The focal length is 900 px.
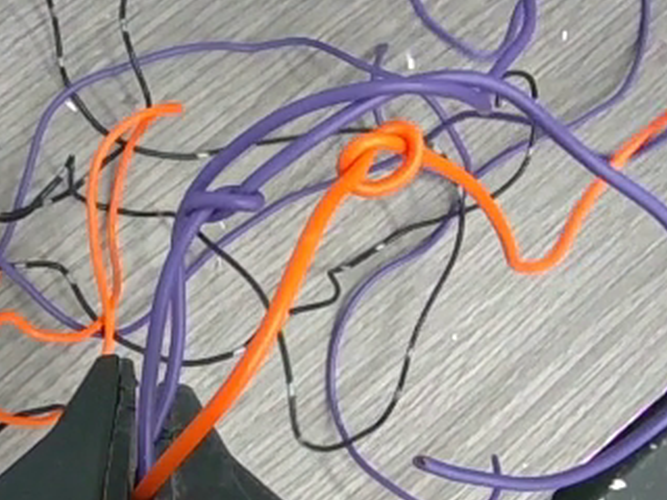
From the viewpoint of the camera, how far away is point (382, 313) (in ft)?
0.844

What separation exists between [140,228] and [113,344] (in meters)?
0.031

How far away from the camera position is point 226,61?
0.783 feet

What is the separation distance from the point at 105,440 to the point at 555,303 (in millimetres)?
197

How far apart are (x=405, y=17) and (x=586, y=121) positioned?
0.064 meters

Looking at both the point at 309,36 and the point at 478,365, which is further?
the point at 478,365

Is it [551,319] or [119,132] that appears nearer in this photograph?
[119,132]

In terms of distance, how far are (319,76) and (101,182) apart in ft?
0.218

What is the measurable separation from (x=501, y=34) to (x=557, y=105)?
2.7cm

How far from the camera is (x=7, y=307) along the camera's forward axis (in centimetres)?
21.7

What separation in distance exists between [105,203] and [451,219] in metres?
0.098

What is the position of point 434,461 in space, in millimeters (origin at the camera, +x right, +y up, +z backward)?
(27, -60, -261)

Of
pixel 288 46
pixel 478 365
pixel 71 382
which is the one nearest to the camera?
pixel 71 382

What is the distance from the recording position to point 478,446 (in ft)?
0.884

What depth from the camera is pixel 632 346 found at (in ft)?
0.948

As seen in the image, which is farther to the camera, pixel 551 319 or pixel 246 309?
pixel 551 319

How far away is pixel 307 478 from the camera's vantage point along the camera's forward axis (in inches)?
9.81

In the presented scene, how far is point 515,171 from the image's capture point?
273 millimetres

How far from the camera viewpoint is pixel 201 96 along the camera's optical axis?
0.236 m

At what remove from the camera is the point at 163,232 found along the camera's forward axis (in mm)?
233

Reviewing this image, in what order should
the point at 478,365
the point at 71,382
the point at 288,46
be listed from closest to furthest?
the point at 71,382 < the point at 288,46 < the point at 478,365

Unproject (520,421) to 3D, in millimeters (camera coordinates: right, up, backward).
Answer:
(53, -50, -274)

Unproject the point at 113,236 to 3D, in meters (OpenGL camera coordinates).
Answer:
(-0.057, 0.004, -0.227)
